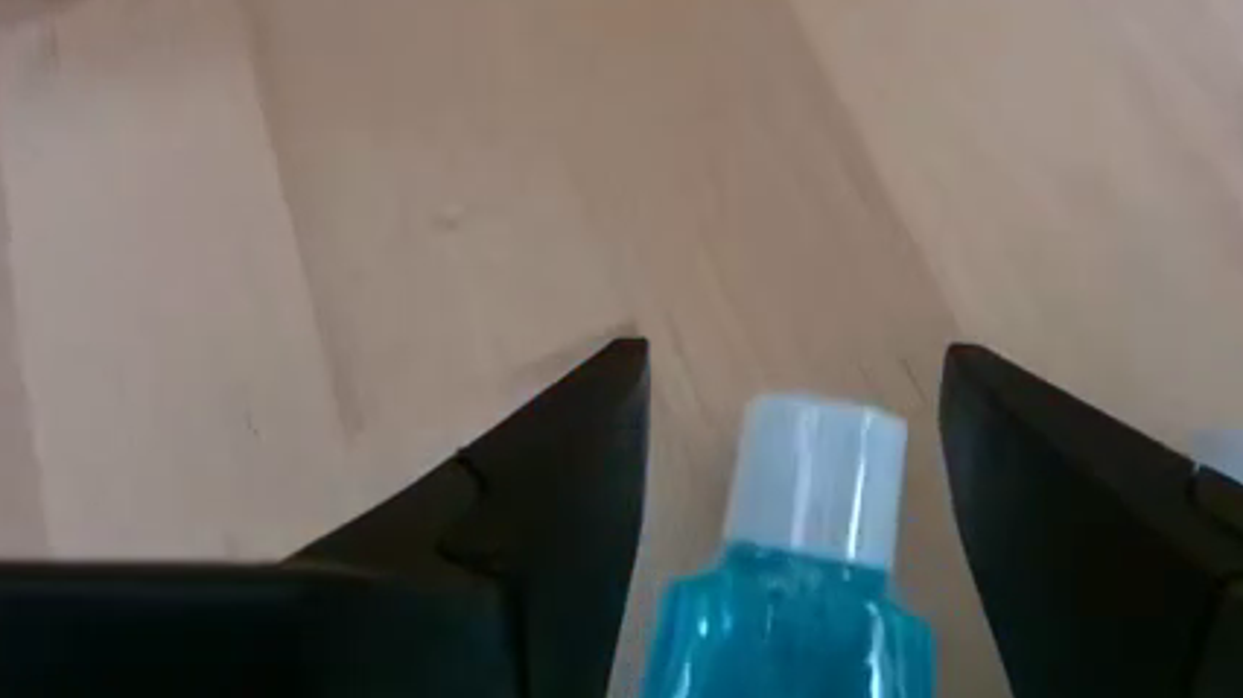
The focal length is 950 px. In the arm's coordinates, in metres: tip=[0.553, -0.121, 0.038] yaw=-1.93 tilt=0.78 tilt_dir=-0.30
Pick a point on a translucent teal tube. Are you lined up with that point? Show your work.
Translucent teal tube: at (786, 632)
Where the gripper would land, going straight down: (790, 420)
Error right in the image ~ -0.002 m
Error up in the image ~ -0.026 m
Image right, in the arm's axes = (cos(yaw), sin(yaw)) = (cos(-1.93), sin(-1.93)) = (-0.352, -0.936)
Image up, in the arm's axes = (-sin(yaw), cos(yaw)) = (0.936, -0.352)
Move = error right * image right + error up * image up = -0.002 * (-0.352, -0.936) + (-0.026) * (0.936, -0.352) = (-0.024, 0.011) m
Goal = tip + move = (0.553, -0.121) + (-0.024, 0.011) = (0.529, -0.110) m
Distance to move = sqrt((-0.024)**2 + 0.011**2) = 0.026 m
Lined up (within 0.02 m)? 0.026 >= 0.02, so no
